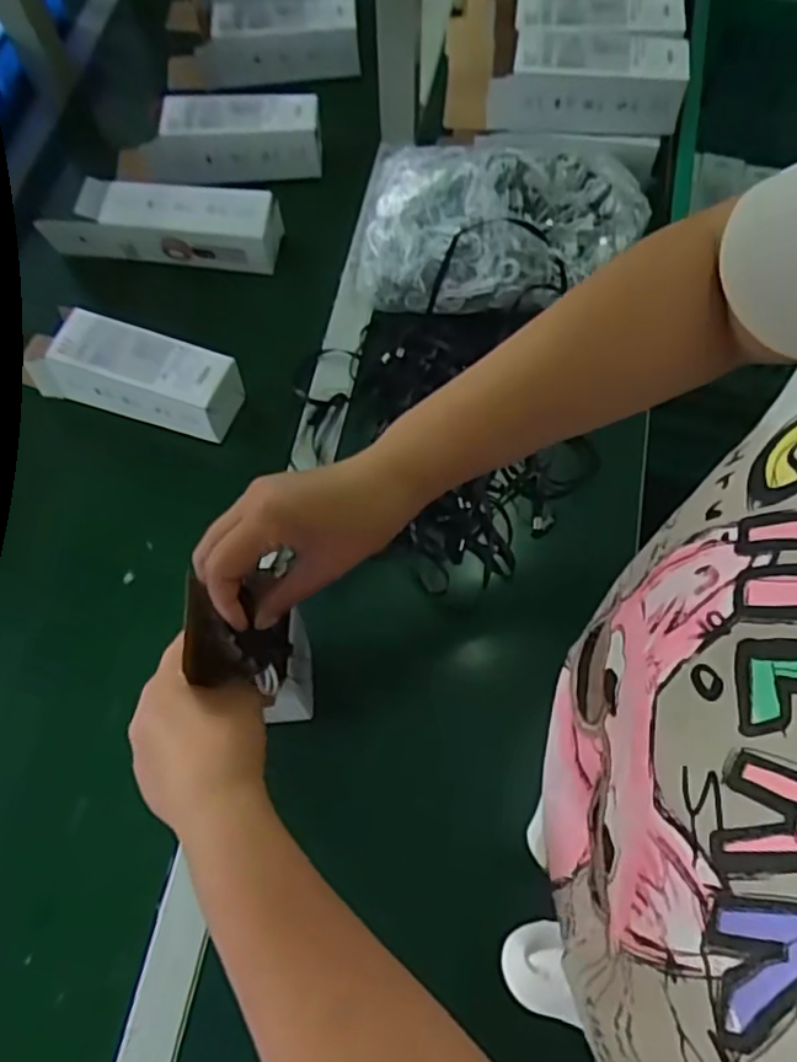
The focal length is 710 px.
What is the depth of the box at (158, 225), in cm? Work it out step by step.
Edge pixels: (34, 222), (280, 246)
Actual size ~ 27.1 cm
Apparent size = sqrt((280 - 34)**2 + (246 - 222)**2) = 247 px
Distance from the camera = focal length * actual size / apparent size = 710 * 27.1 / 247 = 77.9 cm
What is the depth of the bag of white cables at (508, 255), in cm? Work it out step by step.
Edge pixels: (363, 226), (643, 233)
Actual size ~ 28.9 cm
Apparent size = sqrt((643 - 363)**2 + (233 - 226)**2) = 280 px
Distance from the camera = focal length * actual size / apparent size = 710 * 28.9 / 280 = 73.3 cm
